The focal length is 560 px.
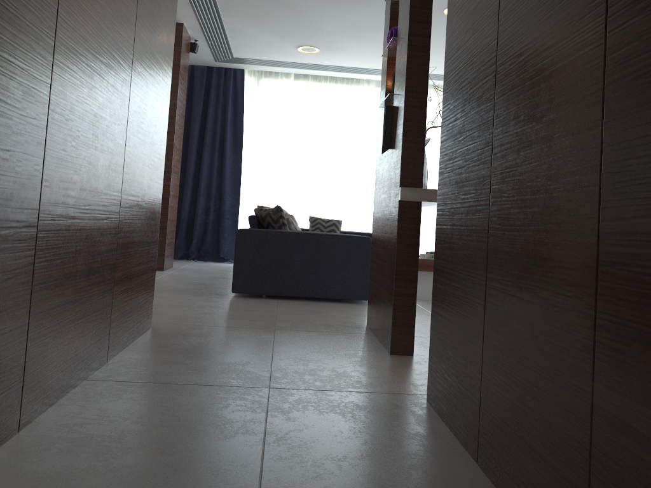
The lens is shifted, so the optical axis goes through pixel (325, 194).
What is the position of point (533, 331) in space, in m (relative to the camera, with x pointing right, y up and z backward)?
(0.42, -0.28, -1.13)

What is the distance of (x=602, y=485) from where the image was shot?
0.86m

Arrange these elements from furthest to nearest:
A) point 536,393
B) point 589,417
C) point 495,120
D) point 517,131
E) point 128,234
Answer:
1. point 128,234
2. point 495,120
3. point 517,131
4. point 536,393
5. point 589,417

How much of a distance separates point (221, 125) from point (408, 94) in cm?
516

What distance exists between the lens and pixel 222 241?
24.0ft

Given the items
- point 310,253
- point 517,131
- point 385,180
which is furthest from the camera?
point 310,253

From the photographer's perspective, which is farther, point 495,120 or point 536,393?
point 495,120

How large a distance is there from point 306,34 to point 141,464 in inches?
204

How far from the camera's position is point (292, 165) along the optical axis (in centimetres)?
750

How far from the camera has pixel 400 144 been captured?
2629 mm

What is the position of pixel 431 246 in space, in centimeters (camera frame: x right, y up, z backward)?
(143, -71, -754)

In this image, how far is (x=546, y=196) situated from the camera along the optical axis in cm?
111

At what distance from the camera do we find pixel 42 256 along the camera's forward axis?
1.47m

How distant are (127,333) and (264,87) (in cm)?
559

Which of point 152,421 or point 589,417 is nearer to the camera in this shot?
point 589,417

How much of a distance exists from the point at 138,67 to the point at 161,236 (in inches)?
144

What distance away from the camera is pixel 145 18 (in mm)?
2307

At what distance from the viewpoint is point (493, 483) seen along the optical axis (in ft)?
4.20

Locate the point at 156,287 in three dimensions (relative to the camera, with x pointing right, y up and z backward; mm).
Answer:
(-1313, -726, -4351)

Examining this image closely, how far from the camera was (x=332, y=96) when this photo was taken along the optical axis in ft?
24.9

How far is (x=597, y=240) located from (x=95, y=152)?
4.94 feet

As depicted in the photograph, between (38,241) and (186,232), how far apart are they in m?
5.96

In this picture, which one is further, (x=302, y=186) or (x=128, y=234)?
(x=302, y=186)
